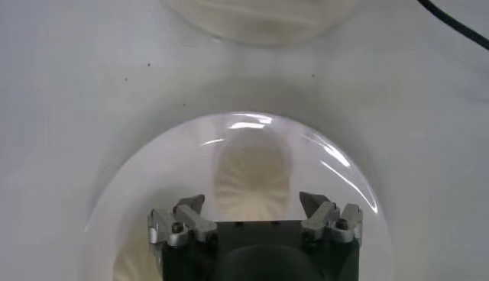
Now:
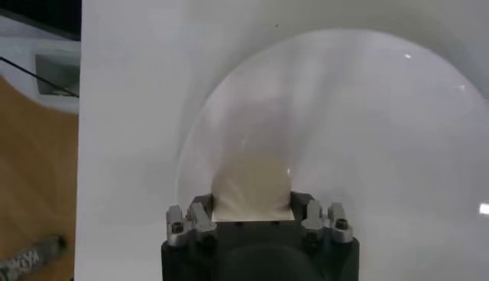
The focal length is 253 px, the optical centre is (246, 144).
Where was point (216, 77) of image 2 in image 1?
[127, 153]
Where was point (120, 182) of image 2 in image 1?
[23, 262]
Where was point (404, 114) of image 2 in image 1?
[301, 183]
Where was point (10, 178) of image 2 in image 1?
out of view
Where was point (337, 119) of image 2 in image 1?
[241, 189]
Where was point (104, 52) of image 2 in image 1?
[12, 130]
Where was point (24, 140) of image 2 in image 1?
out of view
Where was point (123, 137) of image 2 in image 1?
[29, 215]
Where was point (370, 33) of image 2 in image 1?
[262, 116]
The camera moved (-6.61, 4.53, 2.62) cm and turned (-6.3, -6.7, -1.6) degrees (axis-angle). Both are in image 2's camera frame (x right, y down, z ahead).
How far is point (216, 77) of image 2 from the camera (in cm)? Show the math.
Match in image 1: (127, 153)
Lens distortion: small
Without the rotation = (127, 153) rotated by (6.3, 6.7, 1.6) degrees = (161, 123)
Shift in x = 161 - 216 = -55 px
Pixels from centre = 161 - 246 = -85 px
Depth = (focal length * move right - pixels from centre * move ahead) / shift = (253 * (-6.61) - (-85) * 2.62) / (-55) = (-1672.33 - (-222.7)) / (-55) = -1449.63 / (-55) = 26.4 cm
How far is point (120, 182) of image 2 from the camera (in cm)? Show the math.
Match in image 1: (23, 262)
Lens distortion: small
Without the rotation = (23, 262) rotated by (6.3, 6.7, 1.6) degrees = (76, 216)
Shift in x = 76 - 120 = -44 px
Pixels from centre = 76 - 246 = -170 px
Depth = (focal length * move right - pixels from centre * move ahead) / shift = (253 * (-6.61) - (-170) * 2.62) / (-44) = (-1672.33 - (-445.4)) / (-44) = -1226.93 / (-44) = 27.9 cm
